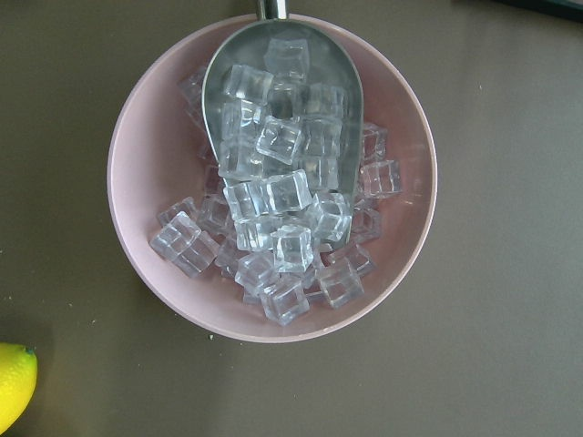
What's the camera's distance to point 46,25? approximately 13.9 inches
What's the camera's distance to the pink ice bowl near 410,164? approximately 11.1 inches
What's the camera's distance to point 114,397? approximately 13.8 inches
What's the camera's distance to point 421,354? approximately 13.7 inches
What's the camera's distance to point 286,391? approximately 13.7 inches
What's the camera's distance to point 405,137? approximately 11.0 inches
